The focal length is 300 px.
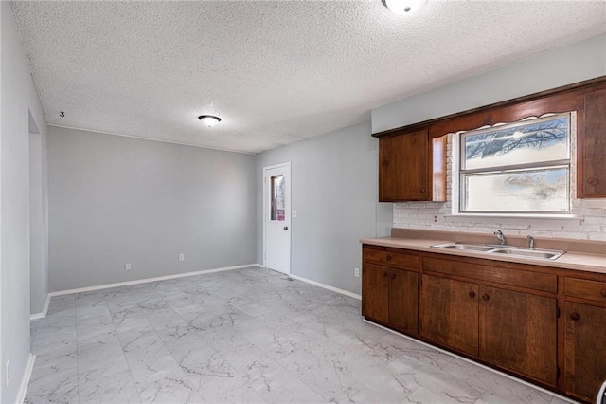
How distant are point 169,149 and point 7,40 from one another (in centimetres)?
363

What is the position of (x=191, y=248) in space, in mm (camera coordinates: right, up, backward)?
(-2069, -872, -5551)

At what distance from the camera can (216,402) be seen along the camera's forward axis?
1974mm

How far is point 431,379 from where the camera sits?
2.21 meters

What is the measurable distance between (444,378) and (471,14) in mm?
2506

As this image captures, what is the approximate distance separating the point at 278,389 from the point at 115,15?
8.86 feet

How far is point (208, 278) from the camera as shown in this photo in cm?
532

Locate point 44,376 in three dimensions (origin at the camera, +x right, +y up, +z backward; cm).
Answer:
(-197, -133, -227)

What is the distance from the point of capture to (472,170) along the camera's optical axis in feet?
10.1

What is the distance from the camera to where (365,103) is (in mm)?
3428

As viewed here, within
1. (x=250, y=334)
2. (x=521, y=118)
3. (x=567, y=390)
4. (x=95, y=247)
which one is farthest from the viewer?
(x=95, y=247)

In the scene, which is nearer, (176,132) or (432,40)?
(432,40)

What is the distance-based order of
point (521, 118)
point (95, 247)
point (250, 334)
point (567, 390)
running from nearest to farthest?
1. point (567, 390)
2. point (521, 118)
3. point (250, 334)
4. point (95, 247)

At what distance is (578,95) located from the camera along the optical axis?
2137mm

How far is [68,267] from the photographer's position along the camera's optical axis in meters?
4.39

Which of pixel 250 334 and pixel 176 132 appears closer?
pixel 250 334

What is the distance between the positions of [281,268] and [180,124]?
122 inches

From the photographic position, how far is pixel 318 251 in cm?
488

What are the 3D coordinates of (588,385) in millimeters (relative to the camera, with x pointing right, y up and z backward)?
(1806, -1159, -1888)

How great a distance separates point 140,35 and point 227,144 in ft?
11.6

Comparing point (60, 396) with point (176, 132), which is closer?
point (60, 396)

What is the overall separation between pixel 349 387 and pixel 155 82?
310cm

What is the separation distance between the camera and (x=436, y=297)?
2666 mm
